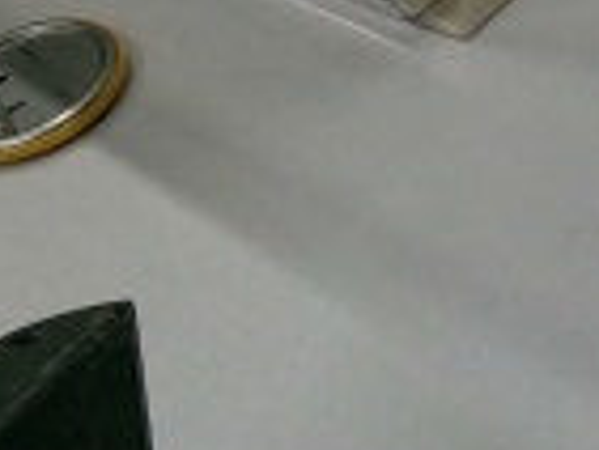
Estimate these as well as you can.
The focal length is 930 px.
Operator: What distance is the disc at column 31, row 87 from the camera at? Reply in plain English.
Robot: The scene depth at the disc at column 31, row 87 is 0.216 metres.
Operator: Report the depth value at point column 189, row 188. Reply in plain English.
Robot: In this image, the depth of point column 189, row 188 is roughly 0.187 metres.
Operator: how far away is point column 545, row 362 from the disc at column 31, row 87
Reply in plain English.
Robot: In the real scene, the disc at column 31, row 87 and point column 545, row 362 are separated by 0.132 metres, point to point.
